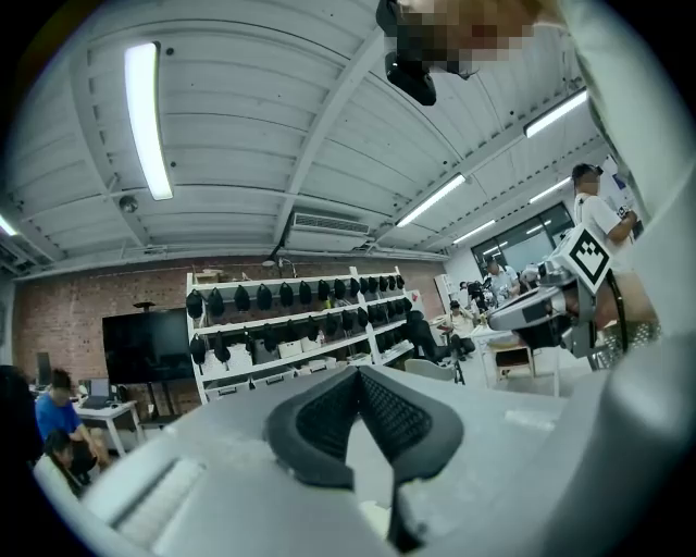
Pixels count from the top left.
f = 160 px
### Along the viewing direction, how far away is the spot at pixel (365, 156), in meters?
1.49

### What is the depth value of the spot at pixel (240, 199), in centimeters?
160

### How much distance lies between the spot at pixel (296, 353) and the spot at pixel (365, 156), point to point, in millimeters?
2184

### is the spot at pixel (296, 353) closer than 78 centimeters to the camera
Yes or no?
no

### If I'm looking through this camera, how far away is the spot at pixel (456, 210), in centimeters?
280

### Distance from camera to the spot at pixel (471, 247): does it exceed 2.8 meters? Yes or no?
yes

